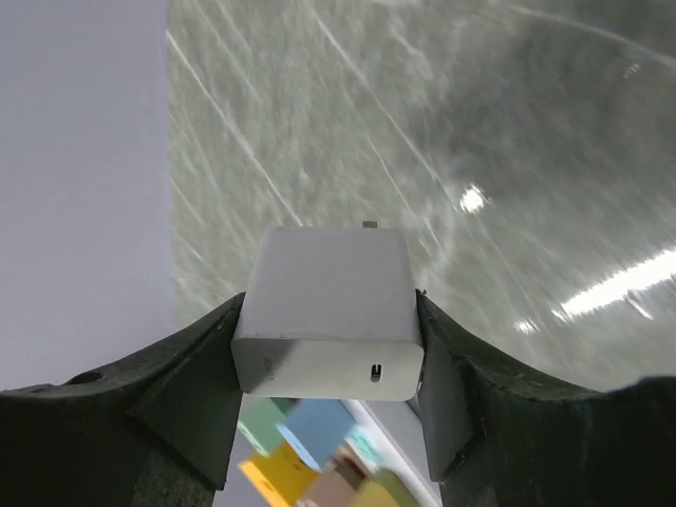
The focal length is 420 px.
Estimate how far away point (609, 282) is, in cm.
15.3
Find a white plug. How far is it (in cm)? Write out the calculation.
Location: (327, 311)
Edges: (242, 309), (417, 315)
Span in pixels = √((417 - 242)² + (315 - 309)²) = 175 px
True span ≈ 5.3 cm
Depth = focal length · true span / span in pixels = 420 · 5.3 / 175 = 12.7 cm
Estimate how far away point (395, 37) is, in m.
0.159
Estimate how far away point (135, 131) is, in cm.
31.9
